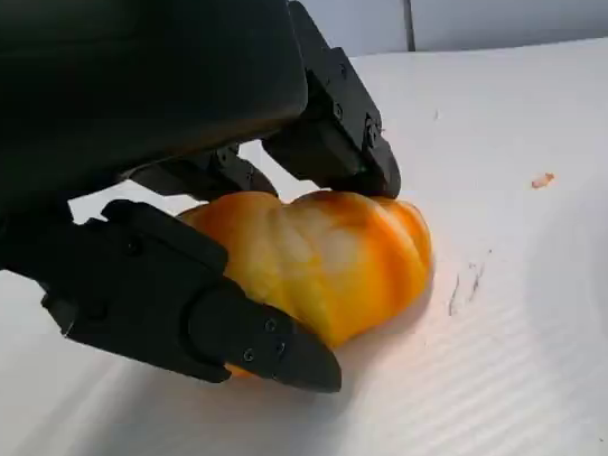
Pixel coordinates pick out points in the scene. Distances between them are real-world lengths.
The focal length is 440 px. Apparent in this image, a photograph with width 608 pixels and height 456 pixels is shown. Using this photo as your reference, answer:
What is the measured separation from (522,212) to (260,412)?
0.14 metres

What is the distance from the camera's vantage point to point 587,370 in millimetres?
123

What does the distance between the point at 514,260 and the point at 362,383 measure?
77mm

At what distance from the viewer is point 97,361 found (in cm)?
17.3

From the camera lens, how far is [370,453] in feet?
0.39

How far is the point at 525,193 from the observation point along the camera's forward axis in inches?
7.84

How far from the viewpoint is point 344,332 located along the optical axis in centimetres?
13.6

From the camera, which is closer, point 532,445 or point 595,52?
point 532,445

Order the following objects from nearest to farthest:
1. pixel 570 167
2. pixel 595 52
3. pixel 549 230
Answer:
pixel 549 230, pixel 570 167, pixel 595 52

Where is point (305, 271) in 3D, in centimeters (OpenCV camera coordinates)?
(0.0, 1.3, 13.2)

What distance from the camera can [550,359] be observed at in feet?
0.42

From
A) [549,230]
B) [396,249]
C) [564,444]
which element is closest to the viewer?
[564,444]

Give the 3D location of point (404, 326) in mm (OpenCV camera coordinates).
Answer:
(35, 34, 152)

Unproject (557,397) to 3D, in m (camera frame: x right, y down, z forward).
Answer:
(0.070, 0.047, 0.119)

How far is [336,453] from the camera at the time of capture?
121 mm

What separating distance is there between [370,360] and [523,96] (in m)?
0.23

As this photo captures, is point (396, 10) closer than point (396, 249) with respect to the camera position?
No

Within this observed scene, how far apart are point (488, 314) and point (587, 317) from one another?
0.03 m

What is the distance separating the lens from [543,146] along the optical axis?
9.04 inches

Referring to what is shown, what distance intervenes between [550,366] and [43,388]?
0.18 meters

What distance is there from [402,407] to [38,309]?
177mm

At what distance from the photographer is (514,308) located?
0.15 metres

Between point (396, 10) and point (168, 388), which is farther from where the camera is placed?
point (396, 10)
